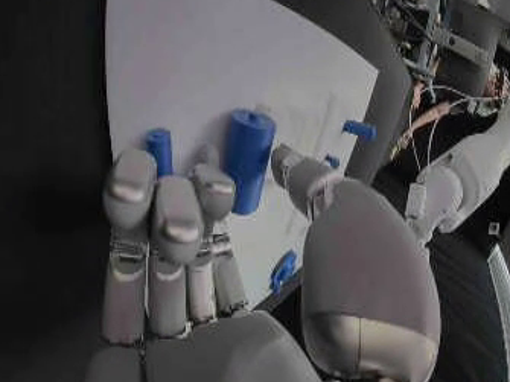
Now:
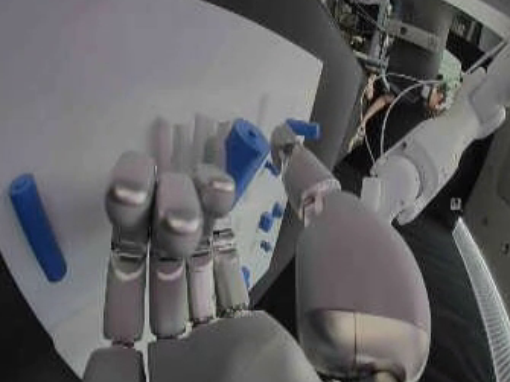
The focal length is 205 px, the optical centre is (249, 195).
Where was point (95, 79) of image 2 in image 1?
[219, 61]
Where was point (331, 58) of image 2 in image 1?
[382, 64]
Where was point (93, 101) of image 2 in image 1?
[215, 78]
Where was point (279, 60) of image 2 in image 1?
[344, 65]
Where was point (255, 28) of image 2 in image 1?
[330, 37]
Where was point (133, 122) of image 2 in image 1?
[240, 101]
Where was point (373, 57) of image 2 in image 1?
[421, 65]
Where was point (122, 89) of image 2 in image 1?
[237, 73]
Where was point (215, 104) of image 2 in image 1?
[297, 97]
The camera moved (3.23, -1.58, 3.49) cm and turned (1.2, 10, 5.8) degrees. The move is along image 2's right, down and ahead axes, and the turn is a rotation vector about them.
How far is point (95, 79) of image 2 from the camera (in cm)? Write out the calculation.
In image 1: (219, 61)
Lens distortion: too large to triangulate
Depth ~ 8.1 cm
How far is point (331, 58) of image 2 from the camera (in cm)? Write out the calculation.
In image 1: (382, 64)
Lens distortion: too large to triangulate
Depth ~ 32.4 cm
